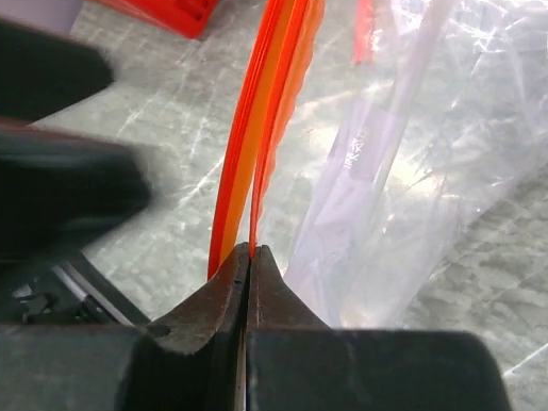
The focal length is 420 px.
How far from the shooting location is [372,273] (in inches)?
13.21

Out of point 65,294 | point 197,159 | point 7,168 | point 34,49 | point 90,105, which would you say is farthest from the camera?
point 90,105

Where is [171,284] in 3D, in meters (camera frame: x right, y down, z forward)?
(-0.105, 0.081, 0.428)

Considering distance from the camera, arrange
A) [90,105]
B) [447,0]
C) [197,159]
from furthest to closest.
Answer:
1. [90,105]
2. [197,159]
3. [447,0]

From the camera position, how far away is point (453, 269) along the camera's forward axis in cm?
30.9

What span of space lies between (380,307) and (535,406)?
11.6 cm

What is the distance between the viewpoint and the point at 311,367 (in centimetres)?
3.2

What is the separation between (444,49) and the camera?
0.333 metres

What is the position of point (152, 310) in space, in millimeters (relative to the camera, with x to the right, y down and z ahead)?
(-127, 109, 435)

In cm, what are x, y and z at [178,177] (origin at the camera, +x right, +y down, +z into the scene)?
(-10.2, -3.0, 44.2)

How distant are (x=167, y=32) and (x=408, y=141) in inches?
12.15

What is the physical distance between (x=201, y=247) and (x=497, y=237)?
0.853 ft

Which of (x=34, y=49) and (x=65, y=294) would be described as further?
(x=65, y=294)

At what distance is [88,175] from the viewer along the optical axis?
0.073 meters

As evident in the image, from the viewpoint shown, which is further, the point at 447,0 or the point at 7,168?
the point at 447,0

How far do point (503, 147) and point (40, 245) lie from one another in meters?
0.315

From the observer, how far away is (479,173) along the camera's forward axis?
12.20 inches

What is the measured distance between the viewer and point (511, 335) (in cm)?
28.7

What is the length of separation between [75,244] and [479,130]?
0.310m

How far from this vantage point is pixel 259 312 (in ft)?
0.286

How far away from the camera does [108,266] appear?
47.4cm

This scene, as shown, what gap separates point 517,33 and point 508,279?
181mm

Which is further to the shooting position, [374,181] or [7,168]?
[374,181]
